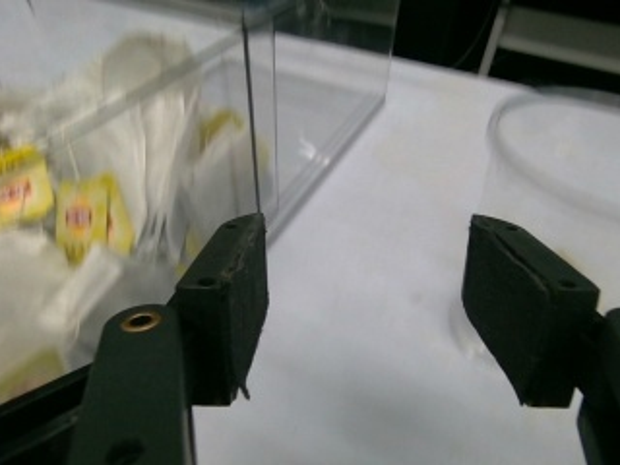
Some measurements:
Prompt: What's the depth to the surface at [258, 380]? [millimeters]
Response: 170 millimeters

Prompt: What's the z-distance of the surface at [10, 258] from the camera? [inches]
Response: 5.3 inches

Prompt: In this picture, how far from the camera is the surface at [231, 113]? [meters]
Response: 0.166 meters

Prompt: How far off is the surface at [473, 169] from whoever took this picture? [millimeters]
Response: 275 millimeters

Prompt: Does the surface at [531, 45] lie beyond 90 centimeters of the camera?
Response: yes

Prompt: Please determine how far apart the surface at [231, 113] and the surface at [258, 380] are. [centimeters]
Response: 10.7 centimeters

